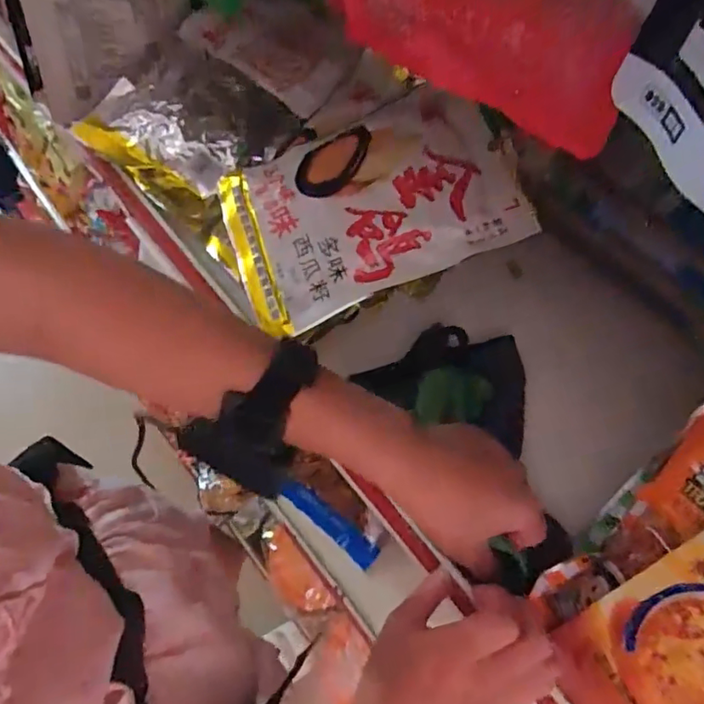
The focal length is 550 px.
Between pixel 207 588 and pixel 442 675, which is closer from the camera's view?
pixel 442 675

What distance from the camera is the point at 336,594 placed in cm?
66.6

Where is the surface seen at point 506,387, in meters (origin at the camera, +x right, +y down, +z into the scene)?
(0.124, 0.028, 0.443)

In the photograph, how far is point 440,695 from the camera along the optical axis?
12.64 inches

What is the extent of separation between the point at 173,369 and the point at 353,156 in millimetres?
265

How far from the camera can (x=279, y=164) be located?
48.1cm

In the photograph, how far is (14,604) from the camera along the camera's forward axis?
22.5 cm

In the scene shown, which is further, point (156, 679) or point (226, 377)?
point (156, 679)

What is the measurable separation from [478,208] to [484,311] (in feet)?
0.373

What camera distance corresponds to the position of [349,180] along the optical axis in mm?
453

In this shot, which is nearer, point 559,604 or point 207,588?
point 559,604

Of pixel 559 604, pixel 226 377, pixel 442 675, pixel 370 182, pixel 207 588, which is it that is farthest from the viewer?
pixel 370 182

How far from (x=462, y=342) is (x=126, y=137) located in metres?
0.379

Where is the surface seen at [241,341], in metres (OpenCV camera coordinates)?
(-0.058, -0.006, 0.289)

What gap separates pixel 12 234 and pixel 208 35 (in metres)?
0.424

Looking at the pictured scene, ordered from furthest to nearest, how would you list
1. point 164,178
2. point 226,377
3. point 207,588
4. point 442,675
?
point 164,178
point 207,588
point 442,675
point 226,377

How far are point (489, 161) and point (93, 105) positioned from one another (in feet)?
1.324

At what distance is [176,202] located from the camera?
51.1cm

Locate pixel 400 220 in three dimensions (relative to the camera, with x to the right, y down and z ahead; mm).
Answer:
(38, -104, 436)

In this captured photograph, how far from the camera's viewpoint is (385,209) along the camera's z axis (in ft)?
1.443

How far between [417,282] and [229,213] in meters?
0.179

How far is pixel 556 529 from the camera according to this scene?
0.381 m

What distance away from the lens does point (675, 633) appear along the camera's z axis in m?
0.311
